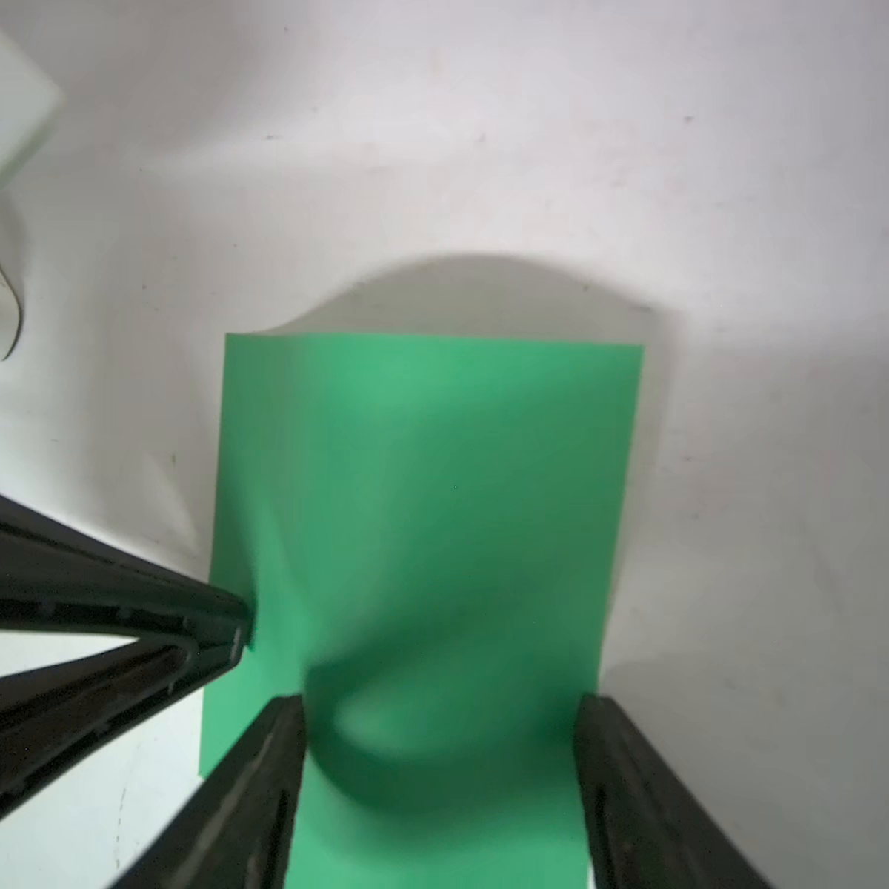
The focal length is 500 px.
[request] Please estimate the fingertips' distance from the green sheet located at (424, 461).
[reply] 47 millimetres
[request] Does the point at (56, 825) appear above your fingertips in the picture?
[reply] no
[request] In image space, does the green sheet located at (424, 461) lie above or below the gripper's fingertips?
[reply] above
